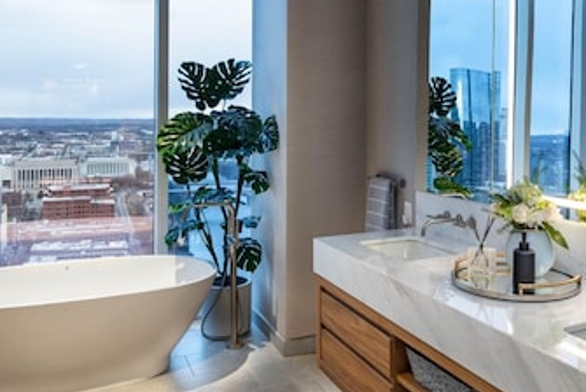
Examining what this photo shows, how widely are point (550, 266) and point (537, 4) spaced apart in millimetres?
1096

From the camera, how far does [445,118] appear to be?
2.98m

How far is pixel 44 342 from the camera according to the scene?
3.17 m

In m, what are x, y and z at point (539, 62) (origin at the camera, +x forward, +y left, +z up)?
(2.32, -1.05, 0.57)

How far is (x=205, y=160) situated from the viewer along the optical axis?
396 cm

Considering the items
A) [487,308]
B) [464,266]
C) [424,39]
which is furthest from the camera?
[424,39]

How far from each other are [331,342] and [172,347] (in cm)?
99

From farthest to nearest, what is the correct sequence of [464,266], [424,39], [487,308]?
1. [424,39]
2. [464,266]
3. [487,308]

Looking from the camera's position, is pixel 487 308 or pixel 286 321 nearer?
pixel 487 308

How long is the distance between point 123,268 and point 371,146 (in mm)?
1785

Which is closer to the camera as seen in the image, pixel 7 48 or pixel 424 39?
pixel 424 39

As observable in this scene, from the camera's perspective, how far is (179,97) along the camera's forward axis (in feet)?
13.9

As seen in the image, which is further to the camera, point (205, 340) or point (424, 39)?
point (205, 340)

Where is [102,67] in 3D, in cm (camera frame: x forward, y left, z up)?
(412, 130, 90)

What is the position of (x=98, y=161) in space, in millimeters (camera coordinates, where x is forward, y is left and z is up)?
(4205, 1318, 254)

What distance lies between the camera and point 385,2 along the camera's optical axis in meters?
3.45

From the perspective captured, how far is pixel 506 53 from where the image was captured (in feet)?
8.29

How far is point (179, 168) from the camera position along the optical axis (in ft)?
13.0

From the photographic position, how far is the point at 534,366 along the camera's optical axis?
1572 mm

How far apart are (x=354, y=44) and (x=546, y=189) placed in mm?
1823

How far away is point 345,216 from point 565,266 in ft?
5.78

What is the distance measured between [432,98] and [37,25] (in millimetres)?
2694

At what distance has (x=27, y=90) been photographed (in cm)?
402
